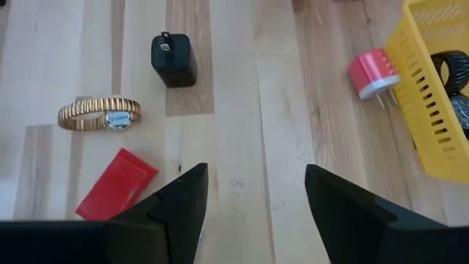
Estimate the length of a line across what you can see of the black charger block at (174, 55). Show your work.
Physical size ~ 4.7 cm
Endpoints: (174, 34), (174, 87)
Size in pixels = 87 - 34 = 53 px
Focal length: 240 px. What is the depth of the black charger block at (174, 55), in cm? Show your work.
Distance = focal length * physical size / size in pixels = 240 * 4.7 / 53 = 21.3 cm
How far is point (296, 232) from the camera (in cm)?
20.0
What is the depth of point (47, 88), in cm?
23.1
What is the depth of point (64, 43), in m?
0.242
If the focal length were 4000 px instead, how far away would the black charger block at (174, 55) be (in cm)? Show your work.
Distance = focal length * physical size / size in pixels = 4000 * 4.7 / 53 = 354.7 cm
